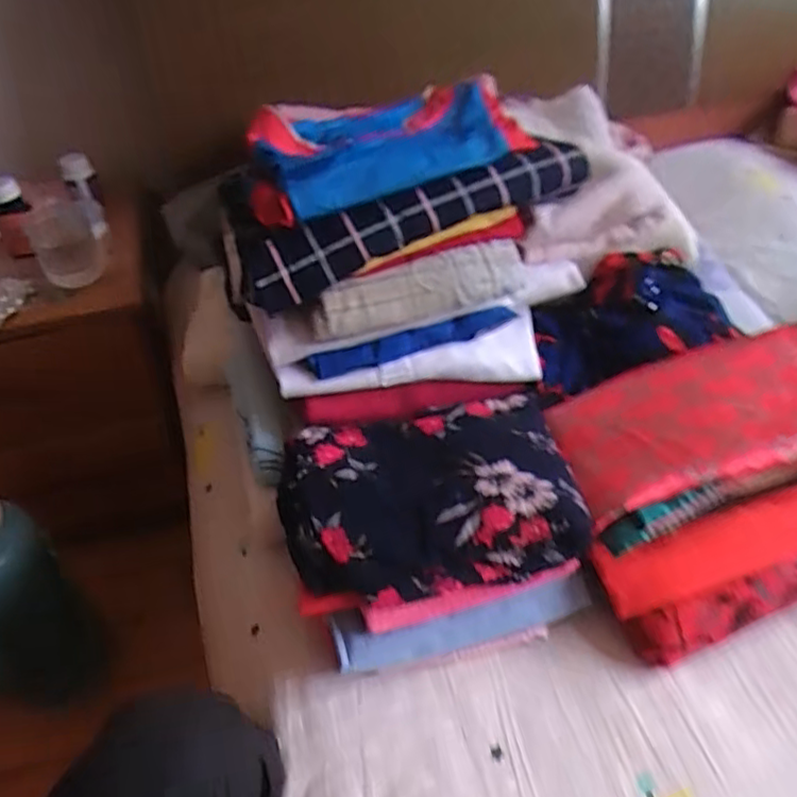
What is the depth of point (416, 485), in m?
0.546
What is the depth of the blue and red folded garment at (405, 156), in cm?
63.4
